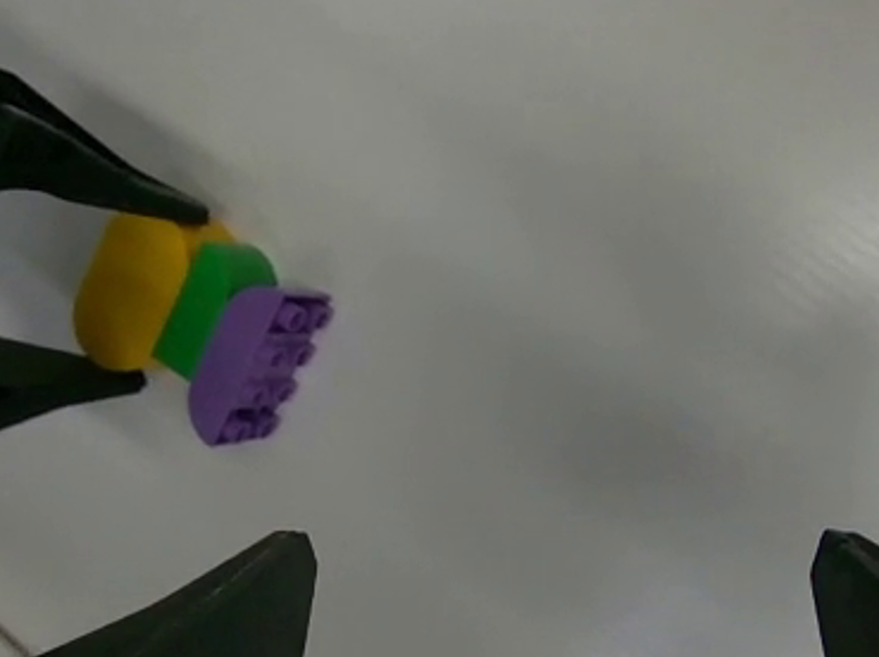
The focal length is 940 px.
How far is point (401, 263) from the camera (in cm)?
33.8
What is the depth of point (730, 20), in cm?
29.9
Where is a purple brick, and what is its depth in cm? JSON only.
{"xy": [258, 353], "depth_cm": 33.2}
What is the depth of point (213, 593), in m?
0.114
